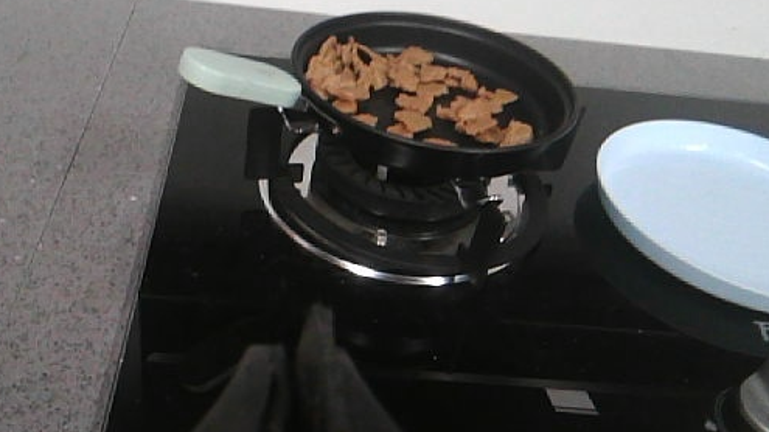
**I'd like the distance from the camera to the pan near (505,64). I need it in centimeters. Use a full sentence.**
The distance from the camera to the pan near (505,64) is 48.3 cm.

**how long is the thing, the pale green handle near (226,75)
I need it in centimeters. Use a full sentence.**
The real-world length of the pale green handle near (226,75) comes to approximately 6.1 cm.

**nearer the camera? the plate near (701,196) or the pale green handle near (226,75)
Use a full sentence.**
Measured from the camera, the closer of the plate near (701,196) and the pale green handle near (226,75) is the pale green handle.

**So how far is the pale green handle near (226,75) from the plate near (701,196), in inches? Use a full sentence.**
The 3D distance between the pale green handle near (226,75) and the plate near (701,196) comes to 13.4 in.

